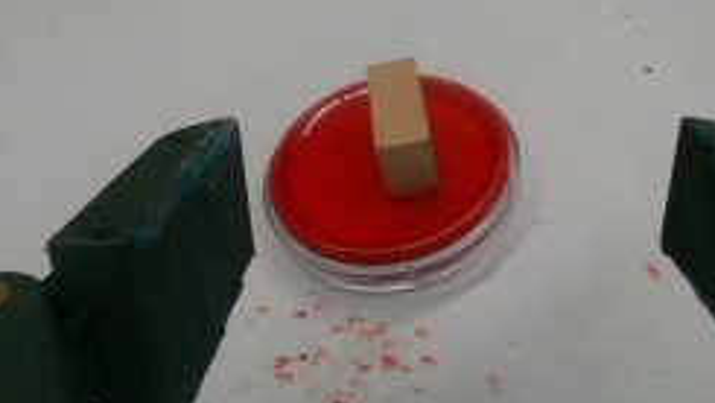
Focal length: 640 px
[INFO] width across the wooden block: 1.4cm.
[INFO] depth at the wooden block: 17.9cm.
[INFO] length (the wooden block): 4.1cm.
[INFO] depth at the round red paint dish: 17.9cm.
